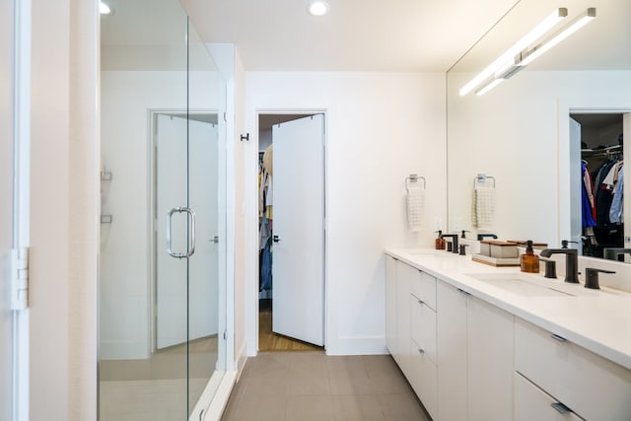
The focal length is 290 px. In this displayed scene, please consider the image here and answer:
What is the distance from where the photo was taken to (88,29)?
2.57ft

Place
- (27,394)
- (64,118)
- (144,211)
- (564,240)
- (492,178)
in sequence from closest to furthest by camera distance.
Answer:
(27,394) → (64,118) → (144,211) → (564,240) → (492,178)

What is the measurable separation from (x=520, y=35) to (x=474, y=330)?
1.84 m

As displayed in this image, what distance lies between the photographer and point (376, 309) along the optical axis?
252 cm

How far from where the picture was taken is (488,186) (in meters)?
2.13

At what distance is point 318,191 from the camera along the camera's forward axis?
105 inches

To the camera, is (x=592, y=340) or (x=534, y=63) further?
(x=534, y=63)

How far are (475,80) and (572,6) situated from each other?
65 centimetres

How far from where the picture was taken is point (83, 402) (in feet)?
2.49

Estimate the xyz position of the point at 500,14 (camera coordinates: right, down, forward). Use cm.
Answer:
(117, -124, 182)

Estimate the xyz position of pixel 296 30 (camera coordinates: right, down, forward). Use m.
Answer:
(-0.13, -1.24, 1.98)

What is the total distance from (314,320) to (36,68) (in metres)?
2.49

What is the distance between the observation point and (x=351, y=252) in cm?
253

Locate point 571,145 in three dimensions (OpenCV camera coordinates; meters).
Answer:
(1.34, -0.34, 1.51)

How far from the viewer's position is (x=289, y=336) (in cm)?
279

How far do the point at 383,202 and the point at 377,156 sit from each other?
413 mm

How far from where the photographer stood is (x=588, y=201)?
1396 millimetres

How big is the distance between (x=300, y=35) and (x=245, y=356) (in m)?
2.49

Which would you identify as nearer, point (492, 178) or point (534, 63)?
point (534, 63)

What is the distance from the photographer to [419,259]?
1932 millimetres

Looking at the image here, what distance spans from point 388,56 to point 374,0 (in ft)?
2.13

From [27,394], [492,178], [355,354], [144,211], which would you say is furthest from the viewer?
[355,354]

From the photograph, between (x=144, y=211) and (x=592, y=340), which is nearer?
(x=592, y=340)
